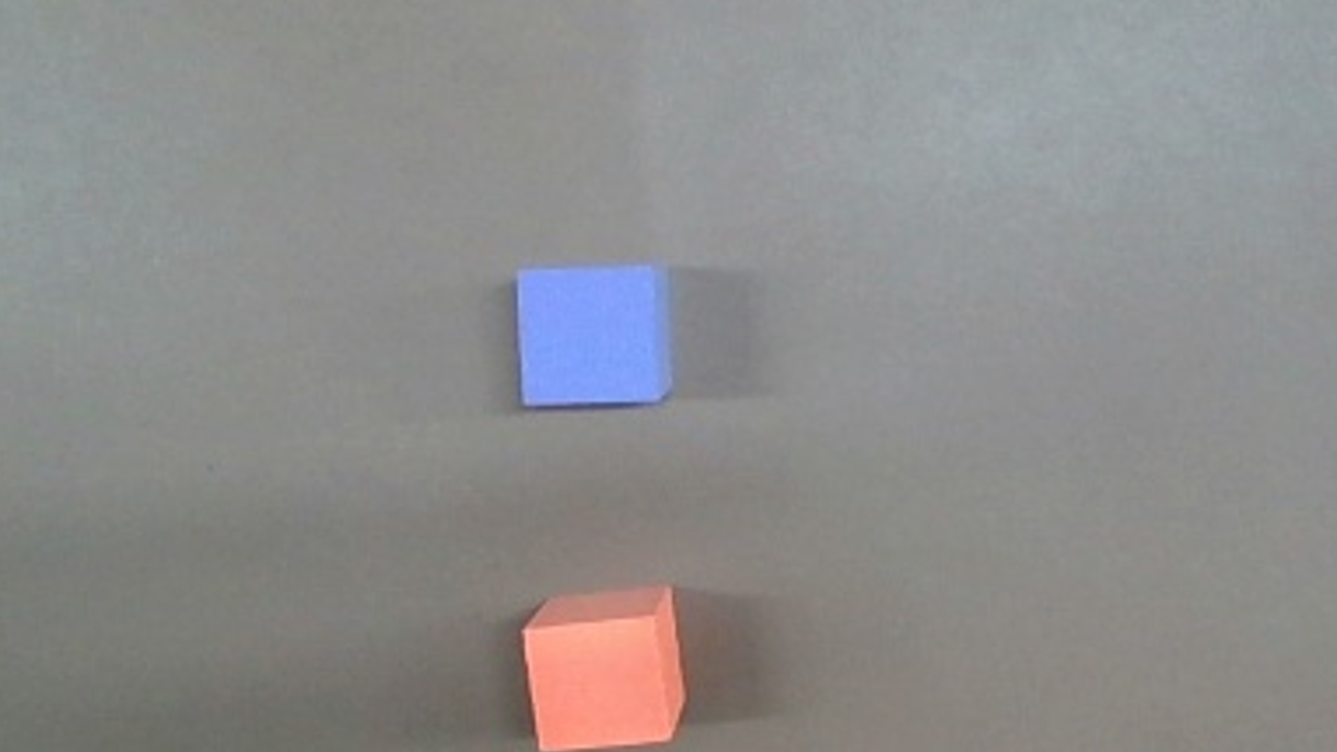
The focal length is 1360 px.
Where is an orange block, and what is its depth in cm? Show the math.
Position in the image: (603, 645)
Edge pixels: (531, 678), (680, 662)
Span in the image = sqrt((680 - 531)^2 + (678 - 662)^2) = 150 px
Physical span ≈ 6.9 cm
Distance = focal length * physical span / span in the image = 1360 * 6.9 / 150 = 62.6 cm
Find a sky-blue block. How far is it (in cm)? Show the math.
Position in the image: (589, 320)
Edge pixels: (519, 335), (666, 335)
Span in the image = 666 - 519 = 147 px
Physical span ≈ 6.5 cm
Distance = focal length * physical span / span in the image = 1360 * 6.5 / 147 = 60.1 cm
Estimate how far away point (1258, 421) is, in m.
0.664
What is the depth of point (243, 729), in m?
0.692
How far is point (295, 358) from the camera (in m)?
0.661
